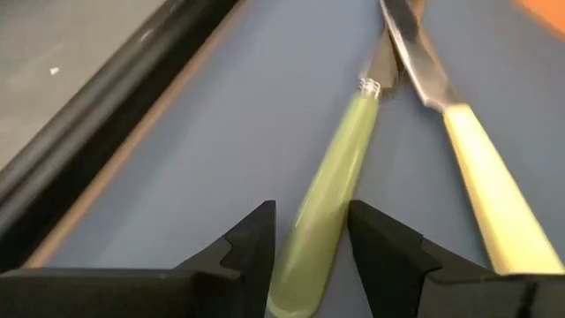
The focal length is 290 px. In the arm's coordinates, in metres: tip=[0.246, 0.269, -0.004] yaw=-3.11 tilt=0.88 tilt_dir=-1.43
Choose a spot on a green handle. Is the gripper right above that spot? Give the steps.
Green handle: pixel (304, 256)
Where the gripper would land: (311, 212)
Offset right in the picture ≈ -0.003 m
Offset up in the picture ≈ -0.017 m
Picture right, in the arm's axes = (cos(yaw), sin(yaw)) = (cos(-3.11), sin(-3.11)) = (-1.000, -0.032)
Picture up, in the arm's axes = (-sin(yaw), cos(yaw)) = (0.032, -1.000)
Move = offset right × picture right + offset up × picture up = -0.003 × (-1.000, -0.032) + (-0.017) × (0.032, -1.000) = (0.002, 0.017) m
Target = tip + move = (0.246, 0.269) + (0.002, 0.017) = (0.248, 0.286) m
Distance to move = √(0.002² + 0.017²) = 0.017 m
Lined up (within 0.02 m)? 0.017 < 0.02, so yes
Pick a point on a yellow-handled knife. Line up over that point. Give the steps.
Yellow-handled knife: pixel (485, 185)
Where the gripper would land: (311, 212)
Offset right in the picture ≈ 0.063 m
Offset up in the picture ≈ 0.006 m
Picture right, in the arm's axes = (cos(yaw), sin(yaw)) = (cos(-3.11), sin(-3.11)) = (-1.000, -0.032)
Picture up, in the arm's axes = (-sin(yaw), cos(yaw)) = (0.032, -1.000)
Move = offset right × picture right + offset up × picture up = 0.063 × (-1.000, -0.032) + 0.006 × (0.032, -1.000) = (-0.063, -0.008) m
Target = tip + move = (0.246, 0.269) + (-0.063, -0.008) = (0.183, 0.261) m
Distance to move = √((-0.063)² + (-0.008)²) = 0.064 m
Lined up to begin with (within 0.02 m)? 0.064 ≥ 0.02, so no
